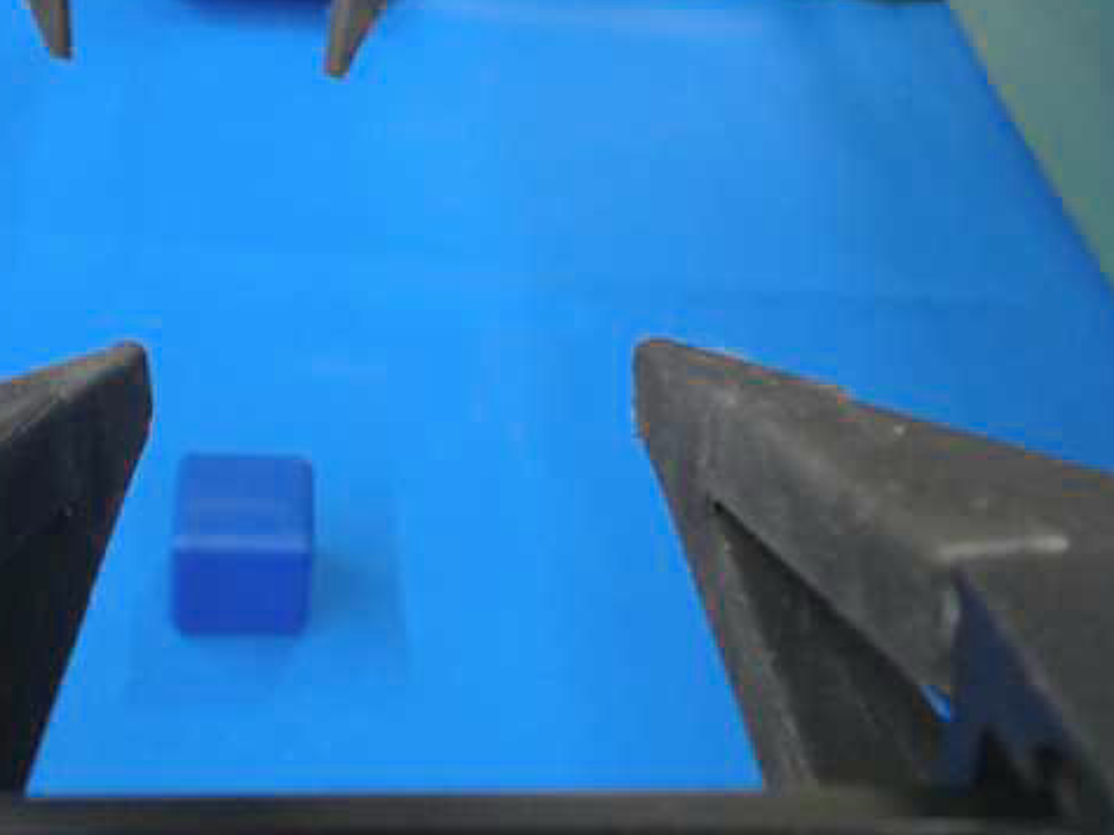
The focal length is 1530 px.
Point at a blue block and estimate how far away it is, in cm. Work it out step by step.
Position in the image: (245, 512)
Opposite edges: (243, 456), (243, 634)
Size in pixels = 634 − 456 = 178 px
Real size ≈ 5.0 cm
Distance from the camera = focal length × real size ÷ size in pixels = 1530 × 5.0 ÷ 178 = 43.0 cm
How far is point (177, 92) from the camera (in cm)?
63.9
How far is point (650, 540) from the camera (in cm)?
48.1
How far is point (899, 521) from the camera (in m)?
0.101
